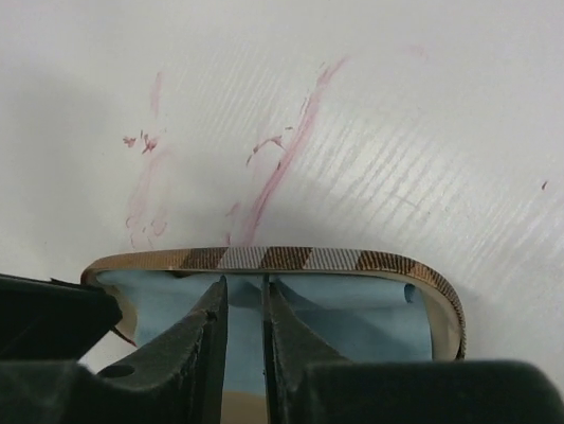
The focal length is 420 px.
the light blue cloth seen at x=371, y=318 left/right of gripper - Right.
